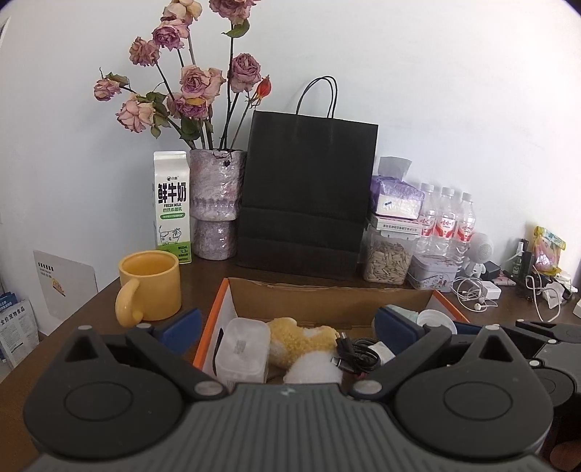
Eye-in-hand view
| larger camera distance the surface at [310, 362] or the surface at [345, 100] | surface at [345, 100] |
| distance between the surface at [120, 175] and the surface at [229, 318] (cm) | 58.6 |
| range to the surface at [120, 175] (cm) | 64.9 |
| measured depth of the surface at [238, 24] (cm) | 31.2 |
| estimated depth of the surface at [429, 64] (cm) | 50.3 |
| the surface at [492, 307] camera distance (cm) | 47.6 |
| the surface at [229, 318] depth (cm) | 33.9 |
